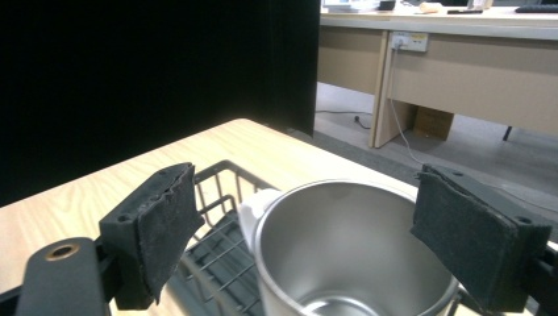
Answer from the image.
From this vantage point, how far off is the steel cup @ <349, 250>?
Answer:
7.0 inches or so.
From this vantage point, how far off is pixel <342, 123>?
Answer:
82.1 inches or so.
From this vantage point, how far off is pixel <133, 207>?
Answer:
2.7 inches or so.
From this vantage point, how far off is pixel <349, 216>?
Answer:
6.7 inches or so.
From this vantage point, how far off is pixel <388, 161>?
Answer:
64.6 inches or so.
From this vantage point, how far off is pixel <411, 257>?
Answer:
6.0 inches or so.
